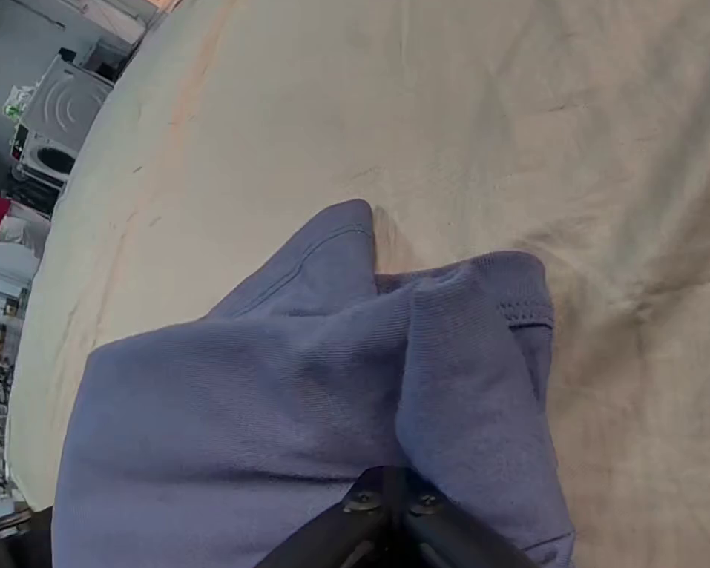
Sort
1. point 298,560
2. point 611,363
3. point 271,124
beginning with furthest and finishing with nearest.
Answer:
point 271,124, point 611,363, point 298,560

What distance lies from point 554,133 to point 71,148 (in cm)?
297.5

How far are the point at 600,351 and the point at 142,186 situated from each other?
407 mm

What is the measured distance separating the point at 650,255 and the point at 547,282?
0.095 feet

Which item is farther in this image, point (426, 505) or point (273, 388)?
point (273, 388)

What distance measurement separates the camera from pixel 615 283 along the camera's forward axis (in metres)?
0.093

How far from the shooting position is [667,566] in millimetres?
65

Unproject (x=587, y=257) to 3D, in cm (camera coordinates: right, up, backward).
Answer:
(6.1, 0.7, -9.9)

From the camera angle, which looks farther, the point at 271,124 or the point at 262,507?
the point at 271,124

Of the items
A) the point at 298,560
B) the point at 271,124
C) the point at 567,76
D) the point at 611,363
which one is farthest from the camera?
the point at 271,124

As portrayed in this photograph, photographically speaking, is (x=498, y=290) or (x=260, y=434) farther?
(x=260, y=434)

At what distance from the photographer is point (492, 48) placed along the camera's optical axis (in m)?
0.140

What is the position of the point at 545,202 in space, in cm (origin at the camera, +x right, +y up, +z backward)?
(5.4, 2.4, -11.1)

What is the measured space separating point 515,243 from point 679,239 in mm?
46

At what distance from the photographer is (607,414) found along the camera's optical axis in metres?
0.088

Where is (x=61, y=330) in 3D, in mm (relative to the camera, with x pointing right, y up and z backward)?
(-416, -62, -504)

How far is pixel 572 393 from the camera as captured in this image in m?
0.096

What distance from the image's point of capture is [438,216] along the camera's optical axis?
135 millimetres

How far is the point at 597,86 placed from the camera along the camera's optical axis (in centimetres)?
10.8

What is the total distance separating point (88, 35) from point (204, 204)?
8.137 metres

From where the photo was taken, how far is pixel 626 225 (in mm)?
94

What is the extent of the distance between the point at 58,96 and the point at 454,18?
3.033m

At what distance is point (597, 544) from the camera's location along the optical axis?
78mm
